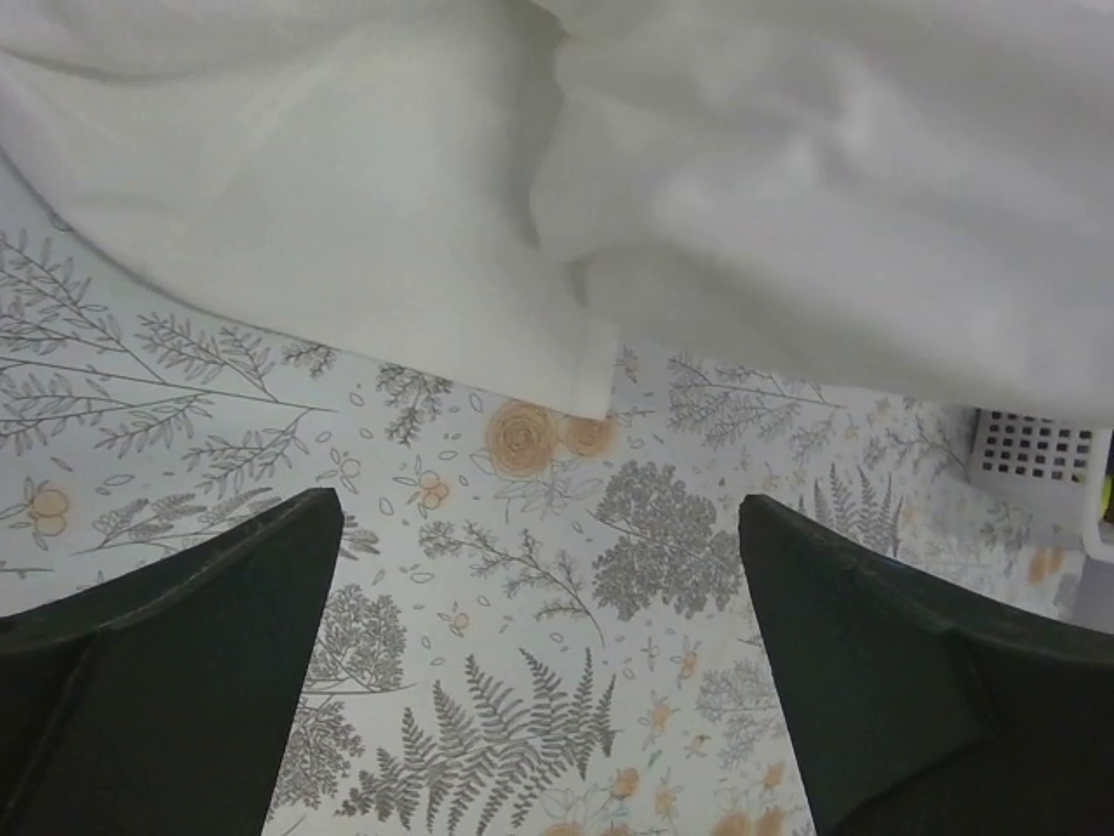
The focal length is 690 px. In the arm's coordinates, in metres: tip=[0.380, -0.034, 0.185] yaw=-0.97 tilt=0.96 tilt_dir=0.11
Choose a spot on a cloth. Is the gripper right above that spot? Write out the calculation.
Cloth: pixel (319, 129)
Where the gripper would land: (325, 445)
Gap right in the image ≈ -0.003 m
Gap up in the image ≈ 0.125 m
Image right, in the arm's axes = (cos(yaw), sin(yaw)) = (cos(-0.97), sin(-0.97)) = (0.565, -0.825)
Image up, in the arm's axes = (-sin(yaw), cos(yaw)) = (0.825, 0.565)
Move = gap right × image right + gap up × image up = -0.003 × (0.565, -0.825) + 0.125 × (0.825, 0.565) = (0.101, 0.073) m
Goal = tip + move = (0.380, -0.034) + (0.101, 0.073) = (0.481, 0.039) m
Distance to move = √(0.101² + 0.073²) = 0.125 m
Lined up (within 0.02 m)? 0.125 ≥ 0.02, so no
